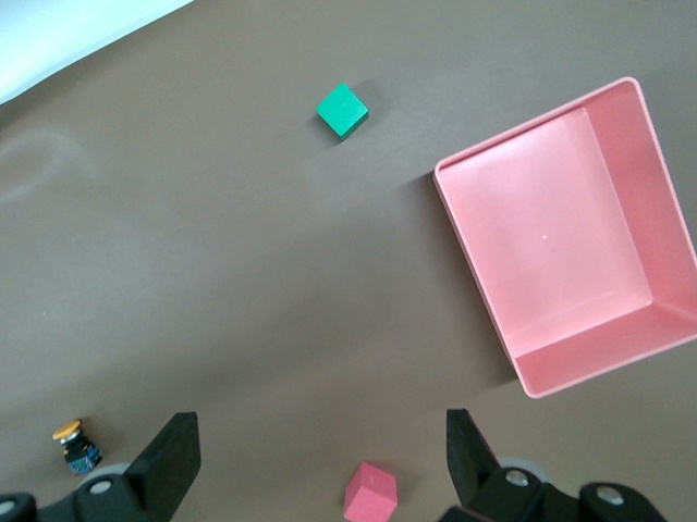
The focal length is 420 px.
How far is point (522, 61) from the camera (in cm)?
54.9
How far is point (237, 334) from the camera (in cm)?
63.8
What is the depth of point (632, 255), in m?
0.59
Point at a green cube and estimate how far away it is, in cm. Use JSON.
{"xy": [340, 109], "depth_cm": 53.0}
